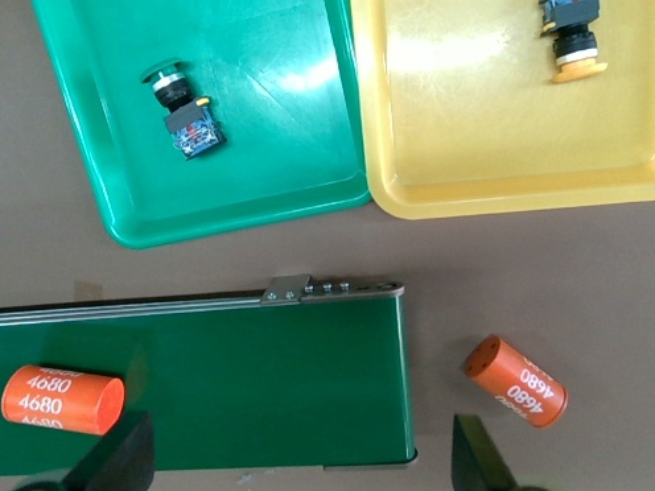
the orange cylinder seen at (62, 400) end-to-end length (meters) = 0.100
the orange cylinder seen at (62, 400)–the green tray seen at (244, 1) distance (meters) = 0.362
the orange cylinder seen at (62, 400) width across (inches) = 1.8
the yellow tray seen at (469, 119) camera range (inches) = 16.7
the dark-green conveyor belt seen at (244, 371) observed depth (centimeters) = 42.6
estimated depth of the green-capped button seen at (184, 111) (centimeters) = 41.7
